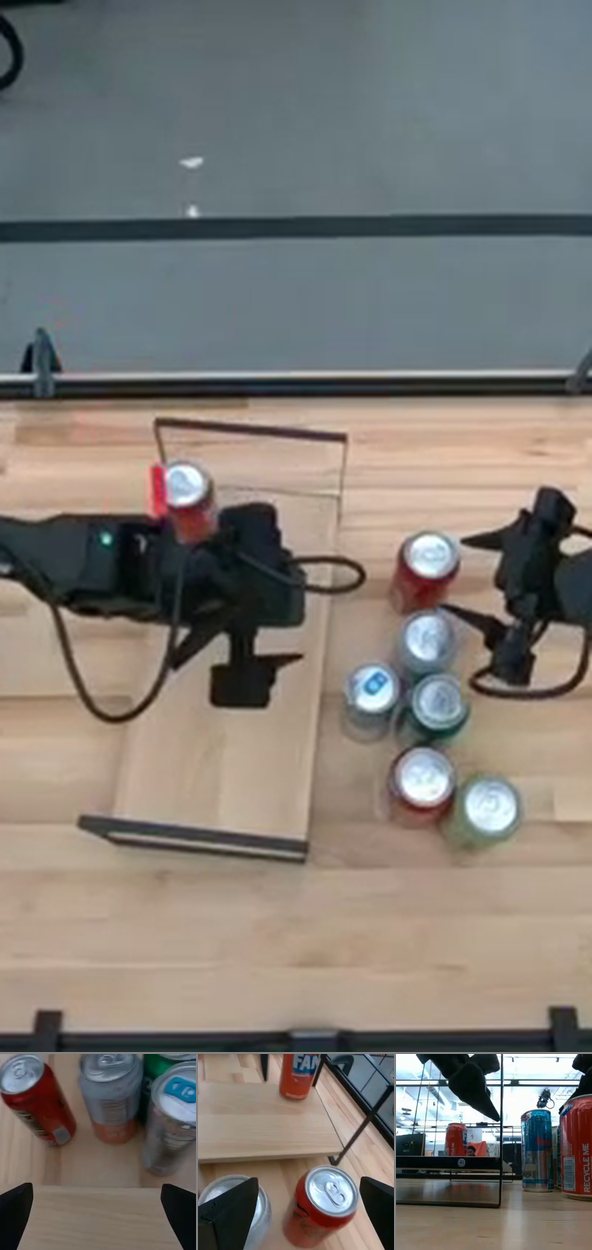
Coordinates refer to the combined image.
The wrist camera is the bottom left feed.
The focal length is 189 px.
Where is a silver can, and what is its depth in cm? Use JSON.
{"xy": [113, 1094], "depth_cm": 17.5}
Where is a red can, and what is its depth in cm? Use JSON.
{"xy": [36, 1097], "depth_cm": 19.3}
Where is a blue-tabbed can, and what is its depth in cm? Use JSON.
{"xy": [185, 1109], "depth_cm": 13.1}
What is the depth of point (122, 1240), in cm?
19.2
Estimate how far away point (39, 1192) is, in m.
0.231
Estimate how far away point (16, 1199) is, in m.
0.084
